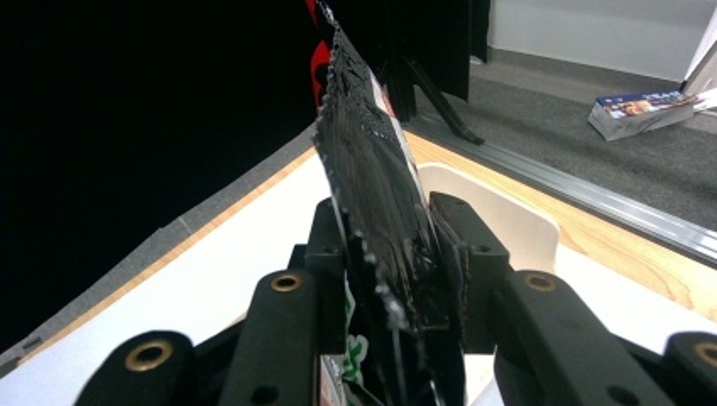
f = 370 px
### Tell me the distance between the camera and the surface at column 213, row 39.
809 mm

### distance camera the white tub at column 526, row 227
268 mm

### the depth at the box at column 645, row 109?
1226 mm

### From where the camera stands, is the surface at column 246, row 285 or the surface at column 570, row 51 closer?
the surface at column 246, row 285

### how far away is the surface at column 570, row 51 from the surface at column 246, row 285
1641 mm

